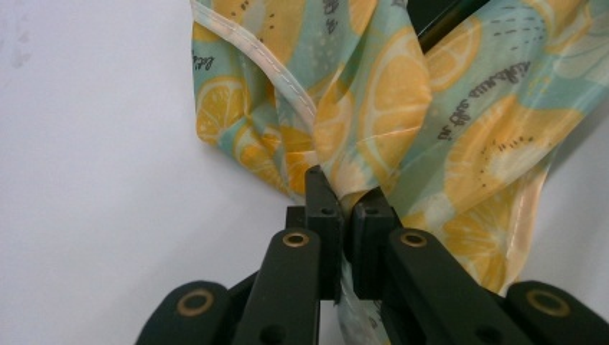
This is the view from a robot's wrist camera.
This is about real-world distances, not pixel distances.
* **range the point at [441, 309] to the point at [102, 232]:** 14 cm.
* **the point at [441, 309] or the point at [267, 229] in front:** The point at [441, 309].
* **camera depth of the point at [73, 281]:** 13 cm.
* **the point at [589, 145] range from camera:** 12 cm.
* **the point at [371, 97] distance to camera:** 8 cm.
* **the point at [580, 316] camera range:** 5 cm.
